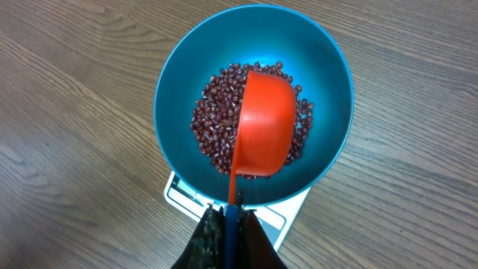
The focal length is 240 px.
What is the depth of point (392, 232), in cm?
24.8
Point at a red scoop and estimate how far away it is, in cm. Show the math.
Location: (266, 122)
Edge pixels: (236, 136), (289, 146)
Span in pixels = sqrt((289 - 236)^2 + (146 - 136)^2) = 54 px
Actual span ≈ 3.1 cm
Depth = focal length * actual span / span in pixels = 240 * 3.1 / 54 = 13.8 cm
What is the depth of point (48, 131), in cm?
39.0
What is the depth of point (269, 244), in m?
0.067
